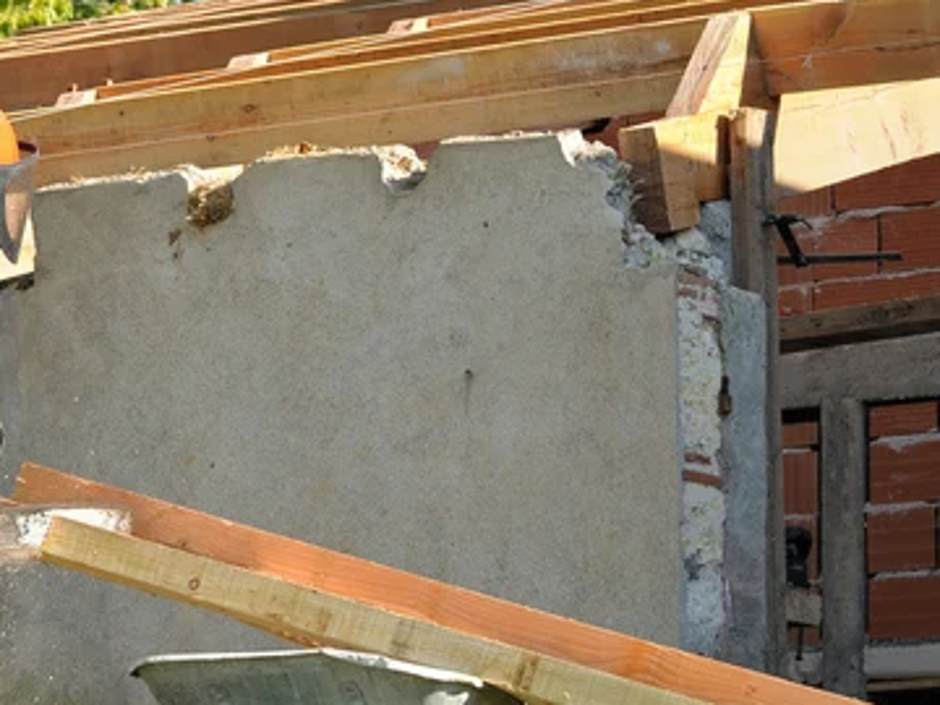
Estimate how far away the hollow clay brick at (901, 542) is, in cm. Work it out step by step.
Opposite edges: (866, 535), (937, 535)
True span ≈ 27.6 cm
Apparent span = 937 - 866 = 71 px
Focal length ≈ 2590 px
Distance = focal length * true span / apparent span = 2590 * 27.6 / 71 = 1006.8 cm
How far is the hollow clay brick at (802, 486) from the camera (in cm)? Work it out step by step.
Opposite edges: (800, 449), (801, 515)
True span ≈ 25.9 cm
Apparent span = sqrt((801 - 800)^2 + (515 - 449)^2) = 66 px
Distance = focal length * true span / apparent span = 2590 * 25.9 / 66 = 1016.4 cm
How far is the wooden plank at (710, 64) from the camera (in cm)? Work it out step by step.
Opposite edges: (745, 10), (699, 115)
True span ≈ 32.5 cm
Apparent span = sqrt((745 - 699)^2 + (115 - 10)^2) = 115 px
Distance = focal length * true span / apparent span = 2590 * 32.5 / 115 = 732.0 cm
